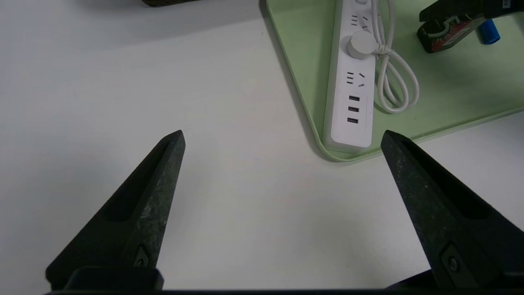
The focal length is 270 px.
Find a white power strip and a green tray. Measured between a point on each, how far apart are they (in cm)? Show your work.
White power strip: at (348, 121), depth ≈ 30.2 cm
Green tray: at (470, 76), depth ≈ 36.8 cm
Offset in the image plane ≈ 20.7 cm
Depth offset = 36.8 − 30.2 = 6.6 cm
Straight-line distance = √(offset in the image plane² + depth offset²) = √(20.7² + 6.6²) = 21.7 cm
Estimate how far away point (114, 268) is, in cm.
6.1
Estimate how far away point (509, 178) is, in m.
0.34
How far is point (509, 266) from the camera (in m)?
0.06
